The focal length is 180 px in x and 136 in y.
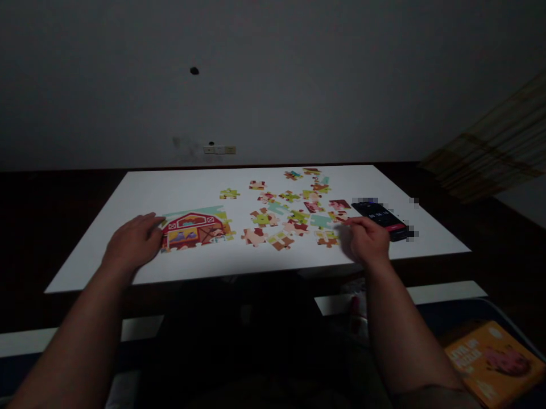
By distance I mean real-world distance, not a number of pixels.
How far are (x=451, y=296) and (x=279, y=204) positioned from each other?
2.459 ft

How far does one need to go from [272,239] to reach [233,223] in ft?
0.367

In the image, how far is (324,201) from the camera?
1.736ft

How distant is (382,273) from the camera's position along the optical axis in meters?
0.338

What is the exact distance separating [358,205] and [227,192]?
1.266 feet

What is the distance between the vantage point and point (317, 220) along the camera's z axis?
473mm

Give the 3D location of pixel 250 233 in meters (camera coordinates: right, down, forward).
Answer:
(-0.056, 0.093, 0.422)

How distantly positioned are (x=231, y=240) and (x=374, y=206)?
0.418 metres

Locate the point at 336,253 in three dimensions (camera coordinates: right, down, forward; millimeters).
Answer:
(139, 147, 410)

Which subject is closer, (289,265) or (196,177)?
(289,265)

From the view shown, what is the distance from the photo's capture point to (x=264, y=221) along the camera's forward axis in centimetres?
45.2

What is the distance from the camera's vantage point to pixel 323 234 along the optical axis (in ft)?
1.455

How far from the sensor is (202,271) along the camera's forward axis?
0.340m

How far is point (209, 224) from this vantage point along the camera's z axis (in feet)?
1.405

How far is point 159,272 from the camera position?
0.329m

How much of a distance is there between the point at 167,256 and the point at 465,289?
1.009m

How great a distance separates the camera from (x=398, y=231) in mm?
467

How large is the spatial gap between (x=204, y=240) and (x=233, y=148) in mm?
1184

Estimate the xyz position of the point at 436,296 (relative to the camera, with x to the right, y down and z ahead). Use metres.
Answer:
(0.560, 0.419, 0.662)
